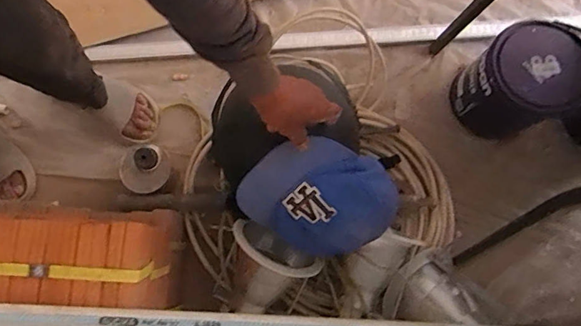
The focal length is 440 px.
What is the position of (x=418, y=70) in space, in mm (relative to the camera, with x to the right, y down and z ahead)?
(280, -204, 982)

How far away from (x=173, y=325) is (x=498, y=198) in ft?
2.405

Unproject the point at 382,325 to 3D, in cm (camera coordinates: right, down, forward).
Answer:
(11.6, 20.7, 58.1)

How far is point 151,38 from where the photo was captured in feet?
3.144

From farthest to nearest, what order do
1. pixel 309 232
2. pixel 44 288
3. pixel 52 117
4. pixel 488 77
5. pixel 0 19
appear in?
pixel 52 117 → pixel 488 77 → pixel 309 232 → pixel 44 288 → pixel 0 19

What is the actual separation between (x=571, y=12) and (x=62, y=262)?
1.122 meters

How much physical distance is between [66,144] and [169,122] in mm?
224

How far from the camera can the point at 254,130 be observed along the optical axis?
725 millimetres

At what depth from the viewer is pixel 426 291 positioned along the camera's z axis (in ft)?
2.629

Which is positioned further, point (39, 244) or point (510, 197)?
point (510, 197)

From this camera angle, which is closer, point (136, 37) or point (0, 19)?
point (0, 19)

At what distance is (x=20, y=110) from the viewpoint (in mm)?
925

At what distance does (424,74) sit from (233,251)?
1.834 ft

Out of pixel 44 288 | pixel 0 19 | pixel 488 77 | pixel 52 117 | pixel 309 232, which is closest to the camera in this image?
pixel 0 19

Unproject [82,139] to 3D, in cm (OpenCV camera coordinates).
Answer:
(-44.9, -5.0, 91.7)

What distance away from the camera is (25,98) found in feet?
3.076

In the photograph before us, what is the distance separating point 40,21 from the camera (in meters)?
0.476

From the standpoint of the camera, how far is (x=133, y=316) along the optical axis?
1.634 feet

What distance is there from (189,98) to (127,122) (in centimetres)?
14.3

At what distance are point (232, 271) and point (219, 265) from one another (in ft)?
0.096

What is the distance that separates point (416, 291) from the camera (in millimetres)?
808

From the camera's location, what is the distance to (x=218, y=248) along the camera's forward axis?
0.870 m

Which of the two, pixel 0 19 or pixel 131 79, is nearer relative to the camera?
pixel 0 19
